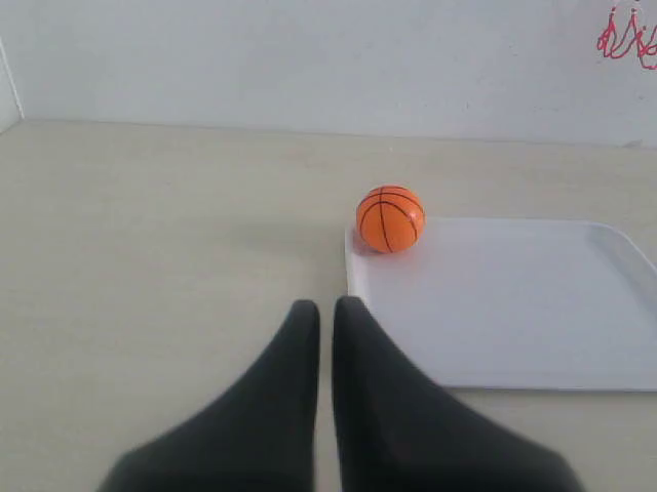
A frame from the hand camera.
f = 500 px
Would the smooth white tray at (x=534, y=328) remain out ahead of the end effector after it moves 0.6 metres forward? no
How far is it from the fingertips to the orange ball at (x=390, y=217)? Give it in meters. 0.307 metres
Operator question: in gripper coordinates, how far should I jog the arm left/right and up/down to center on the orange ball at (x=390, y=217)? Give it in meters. right by 0.052 metres, then down by 0.071 metres
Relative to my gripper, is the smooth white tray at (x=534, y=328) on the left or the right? right
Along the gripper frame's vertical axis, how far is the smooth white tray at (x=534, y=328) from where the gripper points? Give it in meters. down by 0.136 metres
